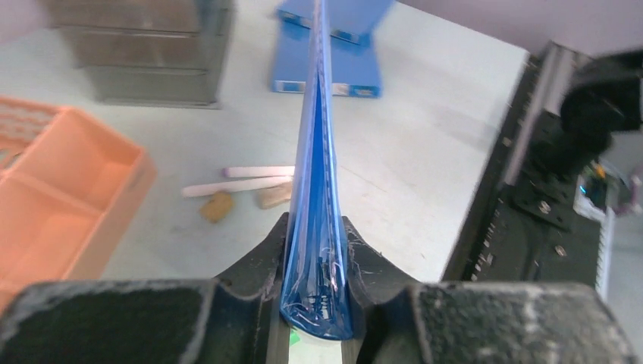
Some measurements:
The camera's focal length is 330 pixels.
Need to know if pixel (568, 48) is further from the camera than pixel (448, 161). (Y/N)

Y

how far away is pixel (521, 62) from the camera in this shot
Measure in centimeters.

57.1 cm

Is distance camera to pixel (556, 26) smaller than 30 cm? (Y/N)

N

I want to know how far pixel (566, 20) is from the camera. Measure in centimeters.

57.5 cm

Is it pixel (199, 207) or pixel (252, 278) that's closer to the camera?

Pixel (252, 278)

Can you estimate how far pixel (566, 20) is from pixel (252, 278)? Measure in centimeters.

74.0 cm

